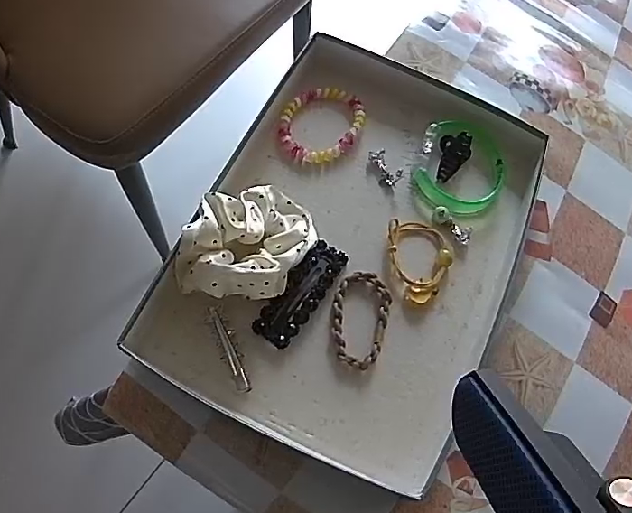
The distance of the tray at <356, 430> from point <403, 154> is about 20.8 cm.
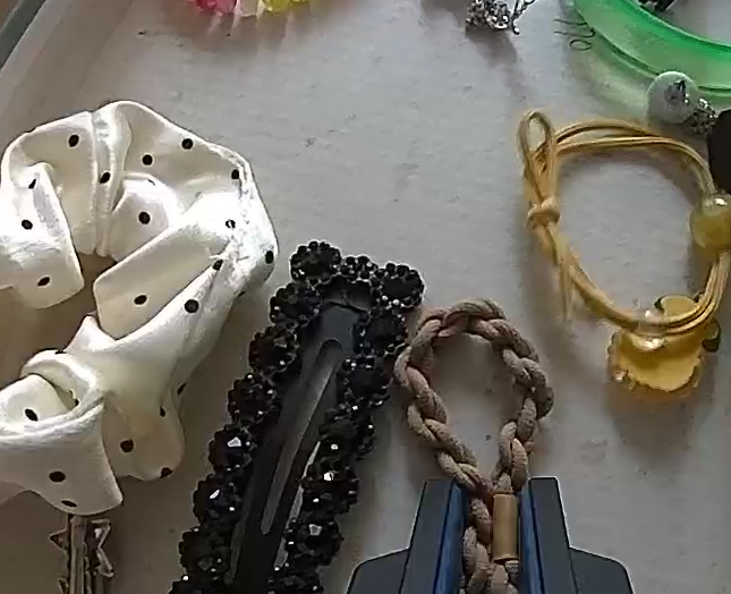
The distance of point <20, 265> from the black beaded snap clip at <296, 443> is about 6.0 cm.
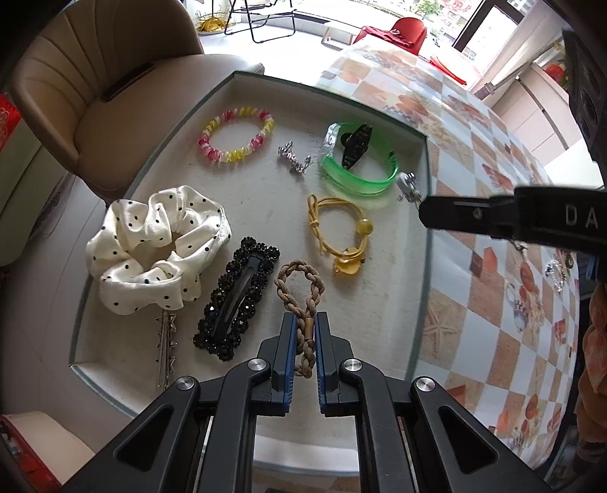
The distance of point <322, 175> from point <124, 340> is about 19.8 cm.
